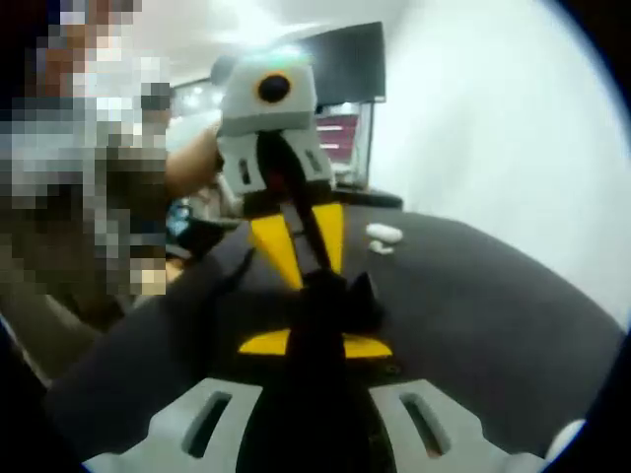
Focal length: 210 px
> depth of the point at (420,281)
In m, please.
0.207 metres or so.
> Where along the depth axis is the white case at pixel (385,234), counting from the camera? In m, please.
The depth is 0.337 metres.
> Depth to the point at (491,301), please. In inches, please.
Roughly 6.3 inches.
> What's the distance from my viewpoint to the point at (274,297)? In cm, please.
It's 16.5 centimetres away.
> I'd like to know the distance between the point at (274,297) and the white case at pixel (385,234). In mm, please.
It's about 234 millimetres.
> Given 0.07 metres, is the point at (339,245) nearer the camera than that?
No
